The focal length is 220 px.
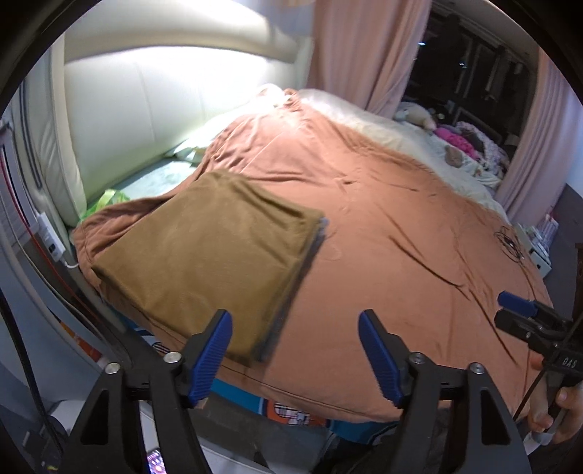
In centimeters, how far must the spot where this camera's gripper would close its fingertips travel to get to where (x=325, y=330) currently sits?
20.2

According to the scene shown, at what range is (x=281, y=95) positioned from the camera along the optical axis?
0.815 metres

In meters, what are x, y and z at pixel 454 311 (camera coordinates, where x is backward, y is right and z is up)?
(-0.380, 0.350, -0.131)

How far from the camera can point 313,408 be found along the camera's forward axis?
238mm

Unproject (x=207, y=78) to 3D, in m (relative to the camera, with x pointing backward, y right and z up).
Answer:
(-0.558, -0.292, 0.591)

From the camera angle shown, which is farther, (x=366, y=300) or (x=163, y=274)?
(x=366, y=300)

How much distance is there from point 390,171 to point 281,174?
55.6 cm

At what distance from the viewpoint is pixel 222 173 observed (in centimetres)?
43.4

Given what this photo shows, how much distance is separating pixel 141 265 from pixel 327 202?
1.520 ft

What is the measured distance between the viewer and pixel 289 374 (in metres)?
0.254

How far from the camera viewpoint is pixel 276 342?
281 millimetres

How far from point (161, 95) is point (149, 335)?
23.75 inches

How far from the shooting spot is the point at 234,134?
1.899 ft

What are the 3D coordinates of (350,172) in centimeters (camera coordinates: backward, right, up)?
(-77.8, 21.6, 29.0)

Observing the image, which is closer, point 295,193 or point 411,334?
point 411,334

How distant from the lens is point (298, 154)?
63.8 centimetres

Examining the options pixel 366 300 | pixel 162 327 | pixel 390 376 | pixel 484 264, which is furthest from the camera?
pixel 484 264

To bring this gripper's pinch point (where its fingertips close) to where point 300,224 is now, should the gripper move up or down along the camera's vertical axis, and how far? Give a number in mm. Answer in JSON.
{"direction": "up", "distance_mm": 76}

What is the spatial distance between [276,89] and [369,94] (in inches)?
33.95

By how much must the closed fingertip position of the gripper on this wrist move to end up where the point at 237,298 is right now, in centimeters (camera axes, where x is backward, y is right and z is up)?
(-9.7, -5.8, -1.5)

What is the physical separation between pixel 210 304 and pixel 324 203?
42.9 centimetres

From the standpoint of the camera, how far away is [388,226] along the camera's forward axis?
0.566 metres

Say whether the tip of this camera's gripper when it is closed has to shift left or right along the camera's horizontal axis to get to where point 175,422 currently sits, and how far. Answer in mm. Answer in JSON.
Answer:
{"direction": "left", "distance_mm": 33}

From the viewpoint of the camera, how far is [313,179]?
2.112 ft

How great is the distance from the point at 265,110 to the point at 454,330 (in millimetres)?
893

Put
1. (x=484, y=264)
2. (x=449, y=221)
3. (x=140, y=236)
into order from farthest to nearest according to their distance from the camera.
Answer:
1. (x=449, y=221)
2. (x=484, y=264)
3. (x=140, y=236)

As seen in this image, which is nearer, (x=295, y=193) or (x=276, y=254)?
(x=276, y=254)
